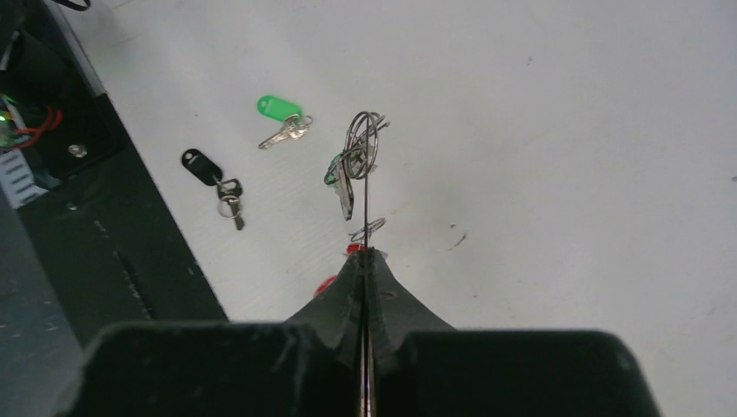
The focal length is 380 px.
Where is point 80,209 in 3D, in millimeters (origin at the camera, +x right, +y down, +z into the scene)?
(-285, -2, 366)

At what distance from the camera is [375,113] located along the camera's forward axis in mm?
390

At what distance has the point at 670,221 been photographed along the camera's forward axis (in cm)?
38.4

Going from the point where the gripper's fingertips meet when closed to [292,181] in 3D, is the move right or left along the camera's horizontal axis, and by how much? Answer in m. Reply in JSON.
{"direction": "left", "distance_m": 0.076}

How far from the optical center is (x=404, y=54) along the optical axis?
405 millimetres

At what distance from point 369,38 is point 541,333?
0.42 metres

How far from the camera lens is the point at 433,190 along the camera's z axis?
0.38 meters

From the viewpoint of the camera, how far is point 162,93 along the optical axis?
1.273 feet

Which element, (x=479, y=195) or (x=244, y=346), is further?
(x=479, y=195)

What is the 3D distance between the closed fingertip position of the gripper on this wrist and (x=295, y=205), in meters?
0.24

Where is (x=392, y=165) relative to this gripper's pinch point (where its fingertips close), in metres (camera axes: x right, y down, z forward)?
(0.025, -0.065, 0.235)

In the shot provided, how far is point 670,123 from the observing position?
401 mm

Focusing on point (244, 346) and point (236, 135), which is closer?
point (244, 346)

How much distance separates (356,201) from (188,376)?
13.68 inches

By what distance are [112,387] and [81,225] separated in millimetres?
424

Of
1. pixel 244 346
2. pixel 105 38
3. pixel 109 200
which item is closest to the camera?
pixel 244 346

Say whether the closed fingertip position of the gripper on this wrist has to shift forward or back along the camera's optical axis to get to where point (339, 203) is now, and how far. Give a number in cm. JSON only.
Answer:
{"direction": "forward", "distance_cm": 22.7}

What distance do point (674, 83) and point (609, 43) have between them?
82 millimetres

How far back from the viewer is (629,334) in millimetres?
366

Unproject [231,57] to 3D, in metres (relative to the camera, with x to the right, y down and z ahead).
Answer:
(-0.147, -0.164, 0.397)

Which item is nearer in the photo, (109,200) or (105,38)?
(109,200)

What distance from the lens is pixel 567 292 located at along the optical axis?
0.37m

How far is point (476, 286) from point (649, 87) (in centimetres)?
29.4

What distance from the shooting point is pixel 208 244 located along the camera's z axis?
1.202 feet

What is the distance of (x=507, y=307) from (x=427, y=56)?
10.84 inches

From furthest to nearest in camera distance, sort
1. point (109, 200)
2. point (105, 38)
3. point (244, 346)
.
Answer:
point (105, 38) → point (109, 200) → point (244, 346)

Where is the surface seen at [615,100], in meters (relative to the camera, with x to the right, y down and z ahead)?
(0.268, -0.121, 0.404)
